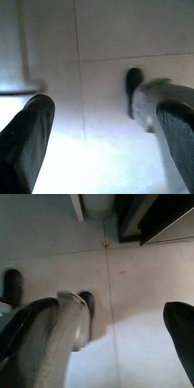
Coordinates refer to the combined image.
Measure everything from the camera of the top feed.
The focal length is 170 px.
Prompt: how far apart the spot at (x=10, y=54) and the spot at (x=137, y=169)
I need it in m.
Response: 0.691 metres

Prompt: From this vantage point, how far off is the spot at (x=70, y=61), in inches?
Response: 24.6 inches

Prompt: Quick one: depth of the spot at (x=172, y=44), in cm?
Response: 59.4 centimetres

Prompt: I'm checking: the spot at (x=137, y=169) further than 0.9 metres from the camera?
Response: no

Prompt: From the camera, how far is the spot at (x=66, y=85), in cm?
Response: 64.4 centimetres

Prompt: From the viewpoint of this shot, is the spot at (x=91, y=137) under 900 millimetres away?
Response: yes

